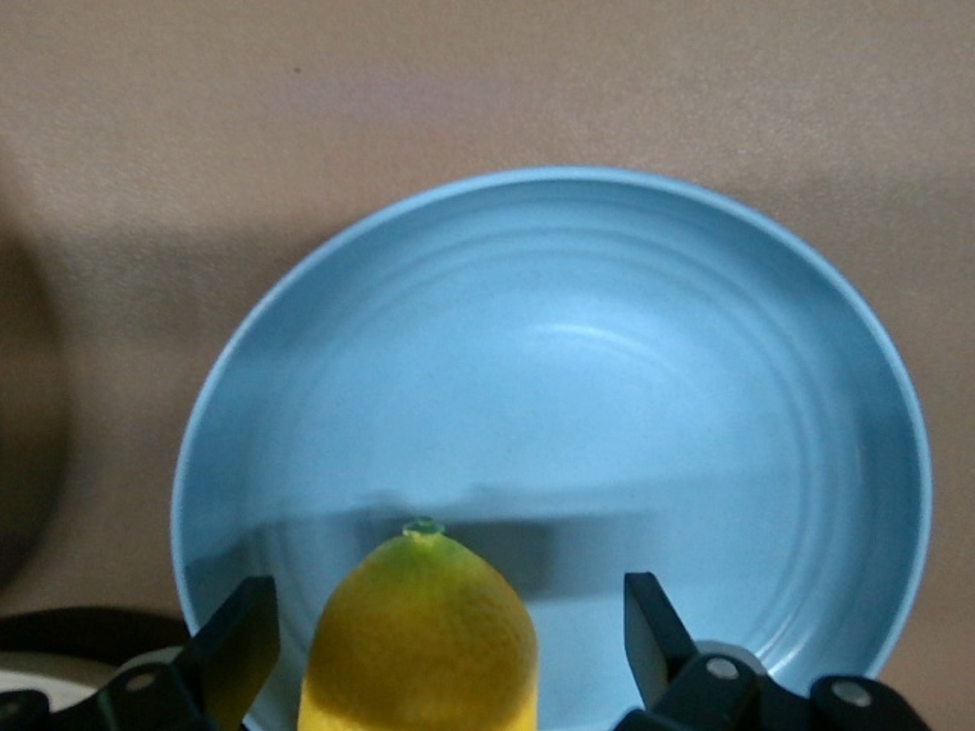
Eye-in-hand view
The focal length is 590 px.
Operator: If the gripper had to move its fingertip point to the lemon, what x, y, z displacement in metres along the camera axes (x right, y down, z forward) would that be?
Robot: (-0.004, -0.001, -0.037)
